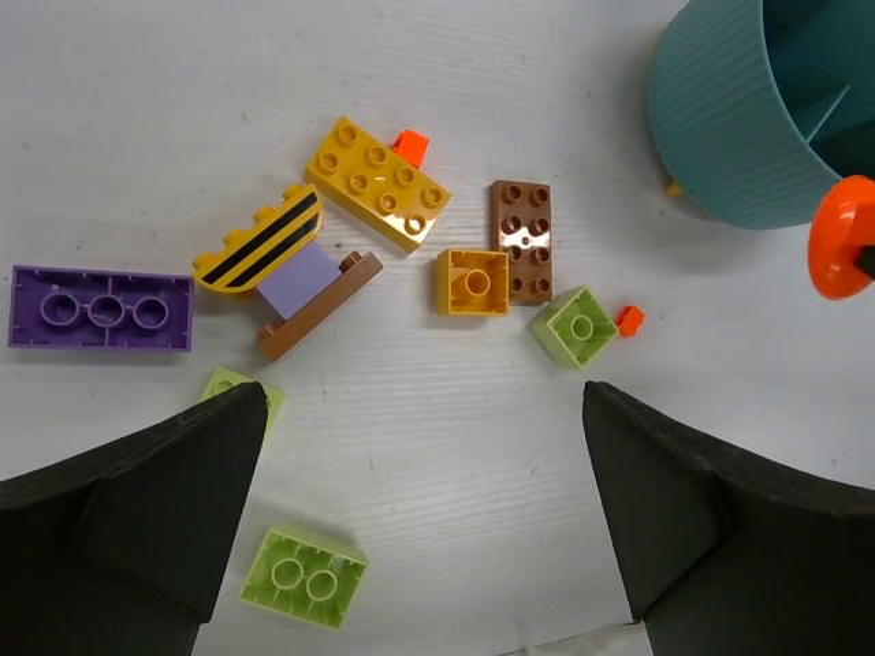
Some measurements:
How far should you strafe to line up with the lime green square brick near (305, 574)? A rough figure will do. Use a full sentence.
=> Centering the tool tip on the lime green square brick near (305, 574) calls for a sideways translation of 0.05 m to the left.
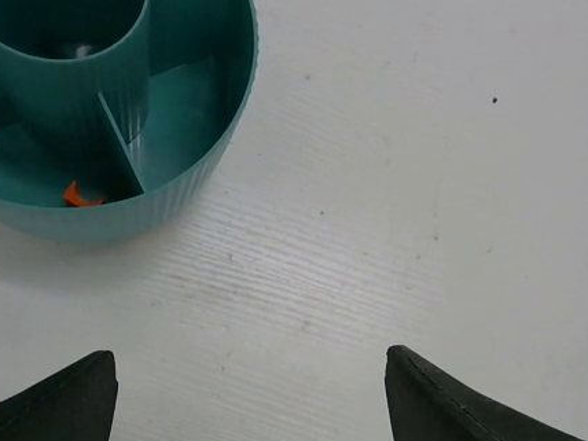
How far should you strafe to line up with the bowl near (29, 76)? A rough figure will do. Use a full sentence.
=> Centering the tool tip on the bowl near (29, 76) calls for a sideways translation of 0.08 m to the left.
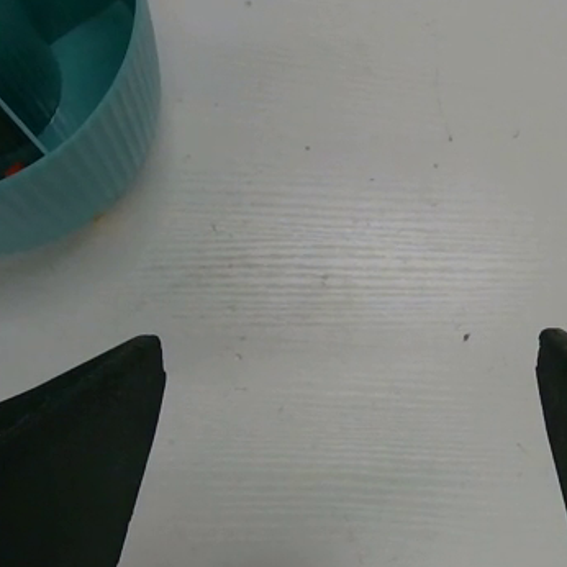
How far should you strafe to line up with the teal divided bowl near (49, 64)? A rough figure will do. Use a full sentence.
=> Centering the tool tip on the teal divided bowl near (49, 64) calls for a sideways translation of 0.12 m to the left.
